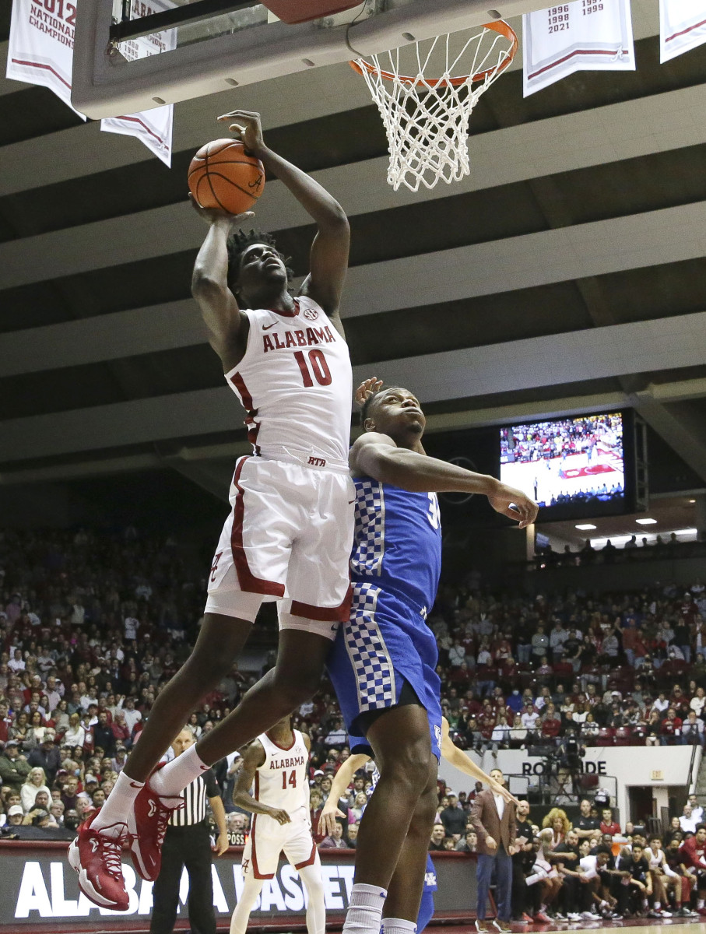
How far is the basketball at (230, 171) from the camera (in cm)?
429.3
